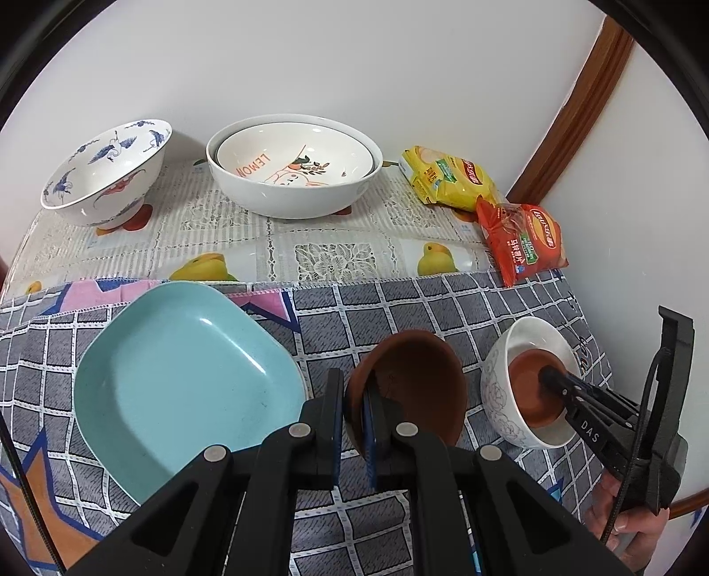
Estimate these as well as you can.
[INFO] depth to the point at (361, 259) (cm): 27
[INFO] the point at (215, 283) or the point at (293, 180) in front: point at (215, 283)
[INFO] distance the point at (215, 283) to the point at (263, 256) (cm): 5
